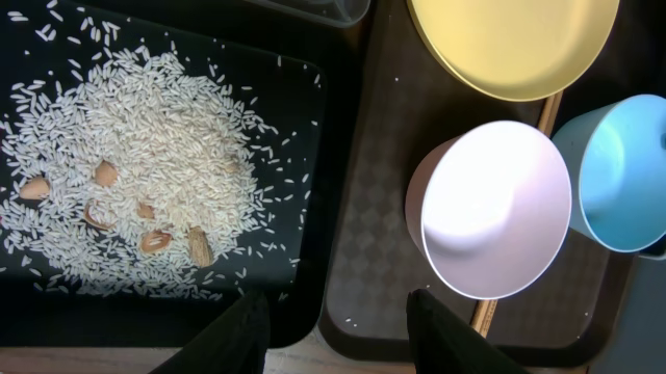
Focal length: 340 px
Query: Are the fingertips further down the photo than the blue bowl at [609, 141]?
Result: yes
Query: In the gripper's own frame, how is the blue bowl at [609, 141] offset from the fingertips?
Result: 246 millimeters to the right, then 23 millimeters down, then 218 millimeters forward
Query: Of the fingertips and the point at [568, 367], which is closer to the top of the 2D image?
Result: the fingertips
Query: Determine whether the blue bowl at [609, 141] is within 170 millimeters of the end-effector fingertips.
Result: no
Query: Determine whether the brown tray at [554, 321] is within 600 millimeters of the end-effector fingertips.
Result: yes
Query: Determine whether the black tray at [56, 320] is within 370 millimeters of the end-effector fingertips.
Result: yes
